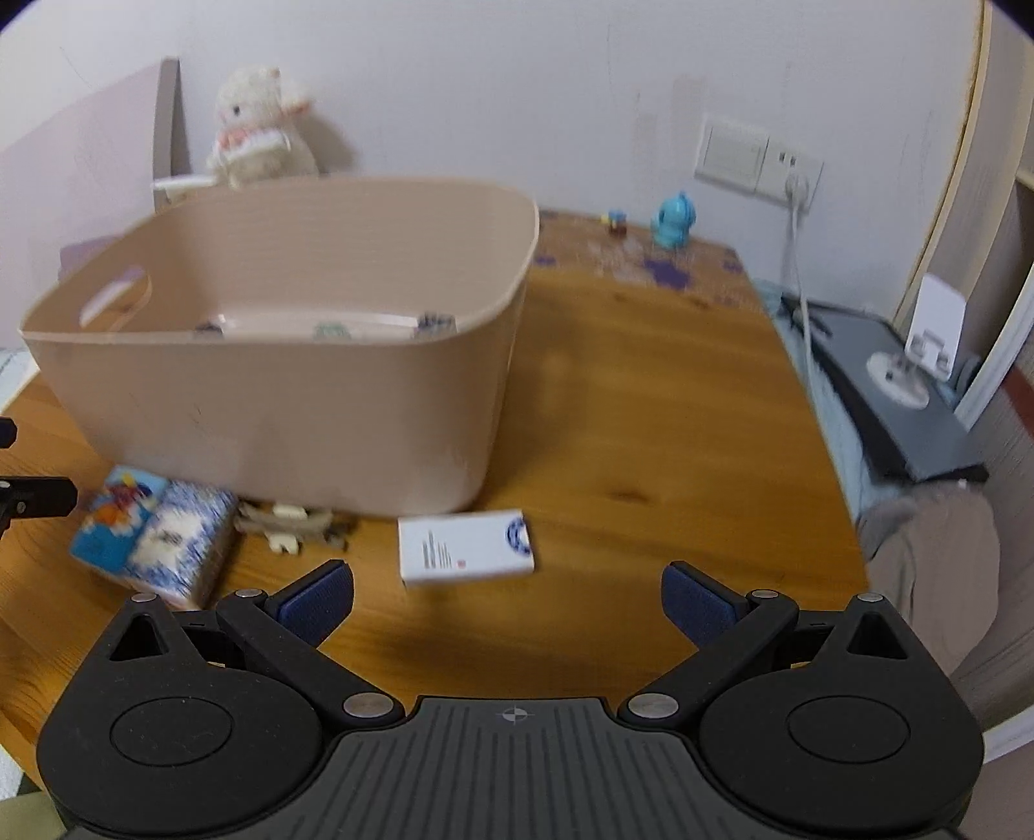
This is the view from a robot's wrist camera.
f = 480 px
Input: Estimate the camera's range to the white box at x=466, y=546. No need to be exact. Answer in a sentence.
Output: The z-distance from the camera to the white box at x=466, y=546 is 21 centimeters.
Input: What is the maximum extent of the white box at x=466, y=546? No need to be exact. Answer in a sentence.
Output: Measured along its longest side, the white box at x=466, y=546 is about 6 centimeters.
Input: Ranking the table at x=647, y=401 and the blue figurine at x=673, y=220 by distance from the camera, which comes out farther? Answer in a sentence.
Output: Of the table at x=647, y=401 and the blue figurine at x=673, y=220, the one sitting further away is the blue figurine.
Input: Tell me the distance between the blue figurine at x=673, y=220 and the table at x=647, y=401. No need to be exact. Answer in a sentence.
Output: A string stretched from the blue figurine at x=673, y=220 to the table at x=647, y=401 would measure 32 centimeters.
